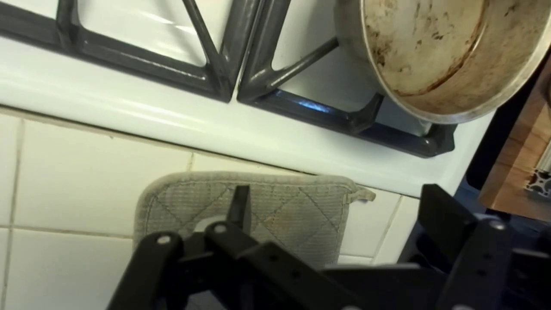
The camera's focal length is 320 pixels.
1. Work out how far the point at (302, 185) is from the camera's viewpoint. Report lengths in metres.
0.280 metres
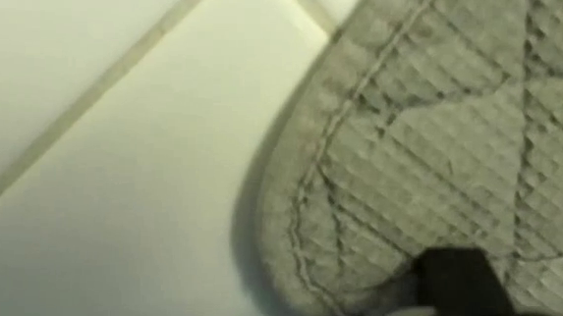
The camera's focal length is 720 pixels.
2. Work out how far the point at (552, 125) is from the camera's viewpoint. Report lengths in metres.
0.156 metres
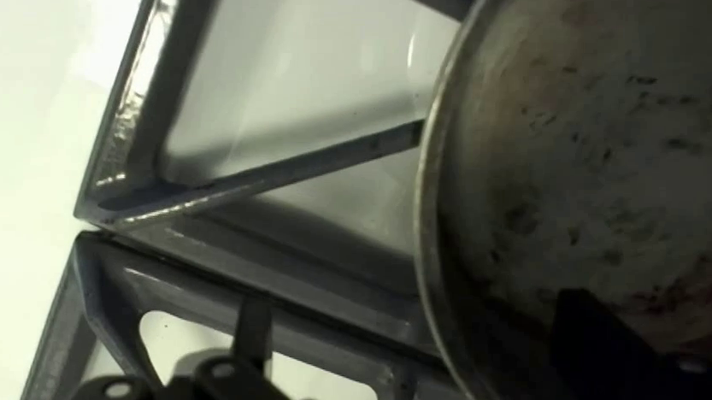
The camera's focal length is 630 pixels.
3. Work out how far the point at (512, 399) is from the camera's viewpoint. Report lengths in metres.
0.163 metres
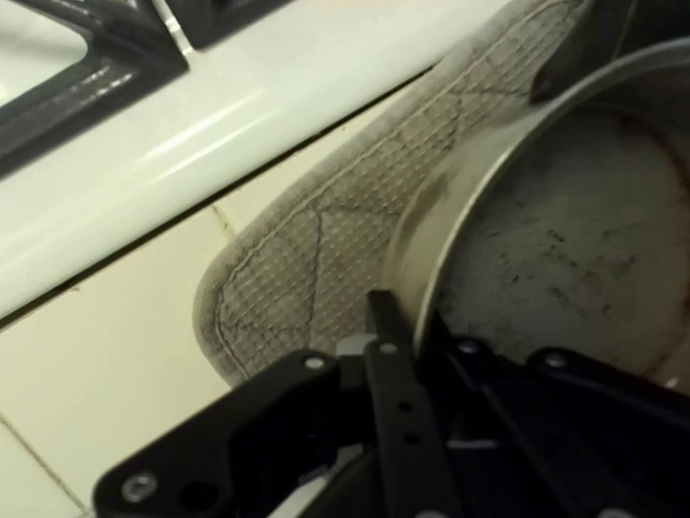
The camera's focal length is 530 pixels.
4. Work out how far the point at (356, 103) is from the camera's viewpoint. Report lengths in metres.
0.200 metres
